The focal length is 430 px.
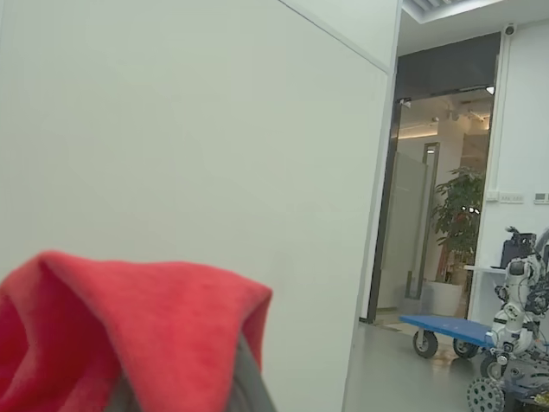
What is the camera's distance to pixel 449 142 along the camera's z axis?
3.91 m

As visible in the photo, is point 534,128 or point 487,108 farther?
point 487,108

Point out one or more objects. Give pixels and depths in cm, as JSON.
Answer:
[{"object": "wheeled machine", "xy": [539, 368], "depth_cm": 192.5}, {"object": "blue cart", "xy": [443, 328], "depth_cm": 260.1}]

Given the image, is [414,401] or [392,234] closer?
[414,401]

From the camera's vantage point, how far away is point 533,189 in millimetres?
2951

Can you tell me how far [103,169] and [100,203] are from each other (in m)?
0.05

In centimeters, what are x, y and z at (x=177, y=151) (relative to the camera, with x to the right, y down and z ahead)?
(-14.8, -8.6, 65.1)

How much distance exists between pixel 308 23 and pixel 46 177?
0.60m

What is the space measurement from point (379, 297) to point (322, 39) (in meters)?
3.20

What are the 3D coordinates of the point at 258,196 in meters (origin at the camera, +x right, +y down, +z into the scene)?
(-0.029, -0.017, 0.794)

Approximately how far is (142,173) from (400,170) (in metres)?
3.41

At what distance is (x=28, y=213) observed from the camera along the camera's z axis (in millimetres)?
480

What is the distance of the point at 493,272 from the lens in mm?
2983

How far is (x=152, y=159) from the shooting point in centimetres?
61.6

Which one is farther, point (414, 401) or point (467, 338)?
point (467, 338)

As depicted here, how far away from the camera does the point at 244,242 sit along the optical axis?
2.534ft

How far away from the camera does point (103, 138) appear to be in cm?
55.4

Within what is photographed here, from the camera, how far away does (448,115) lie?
12.751ft
